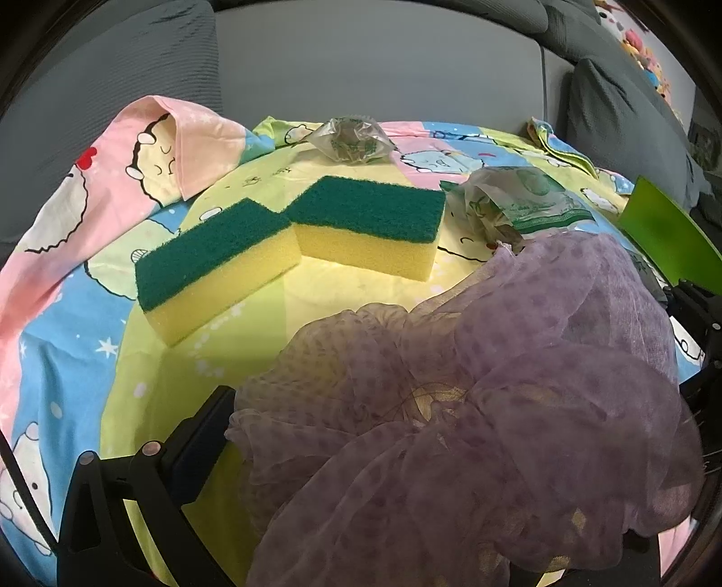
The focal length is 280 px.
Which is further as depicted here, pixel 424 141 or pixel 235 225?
pixel 424 141

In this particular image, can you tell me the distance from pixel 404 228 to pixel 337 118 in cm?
20.3

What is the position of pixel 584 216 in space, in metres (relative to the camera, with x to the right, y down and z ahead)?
(0.131, -0.054, 0.116)

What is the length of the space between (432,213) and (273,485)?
6.03 inches

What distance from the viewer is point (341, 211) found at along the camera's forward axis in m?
0.15

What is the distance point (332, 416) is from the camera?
0.295ft

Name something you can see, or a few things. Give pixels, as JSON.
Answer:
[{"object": "purple mesh cloth", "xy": [497, 407]}]

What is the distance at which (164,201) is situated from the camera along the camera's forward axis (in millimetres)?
247

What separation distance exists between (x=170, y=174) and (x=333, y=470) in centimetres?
34.8

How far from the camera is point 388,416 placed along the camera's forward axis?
0.09 m

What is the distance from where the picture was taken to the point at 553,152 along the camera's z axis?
1.277ft

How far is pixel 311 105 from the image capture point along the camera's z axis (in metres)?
0.40

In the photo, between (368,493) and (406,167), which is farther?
(406,167)

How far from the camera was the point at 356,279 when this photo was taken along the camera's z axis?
0.15 m

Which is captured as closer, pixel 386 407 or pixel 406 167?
pixel 386 407

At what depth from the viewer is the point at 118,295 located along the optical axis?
0.17 metres

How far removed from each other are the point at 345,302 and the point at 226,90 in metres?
0.49

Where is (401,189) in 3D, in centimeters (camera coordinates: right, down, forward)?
(2.8, -7.9, 17.0)
